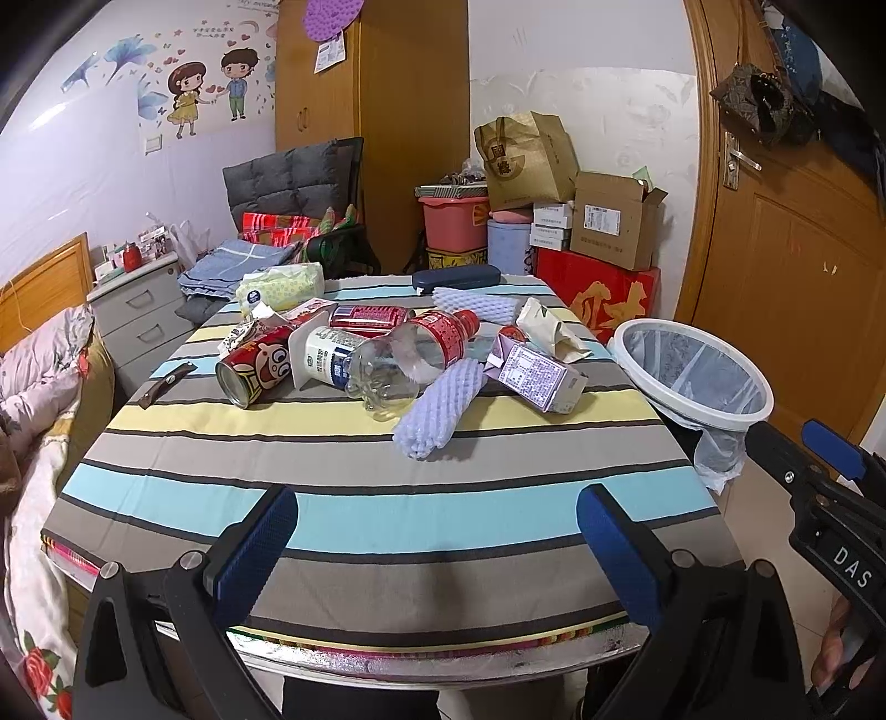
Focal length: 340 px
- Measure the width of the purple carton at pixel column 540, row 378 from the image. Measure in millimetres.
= 35
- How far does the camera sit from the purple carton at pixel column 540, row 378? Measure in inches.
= 9.5
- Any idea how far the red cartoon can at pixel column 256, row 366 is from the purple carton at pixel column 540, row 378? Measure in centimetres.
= 23.8
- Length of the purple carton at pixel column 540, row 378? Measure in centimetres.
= 8.1
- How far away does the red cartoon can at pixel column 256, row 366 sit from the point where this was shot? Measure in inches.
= 10.7
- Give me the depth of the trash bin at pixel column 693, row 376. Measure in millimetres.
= 421
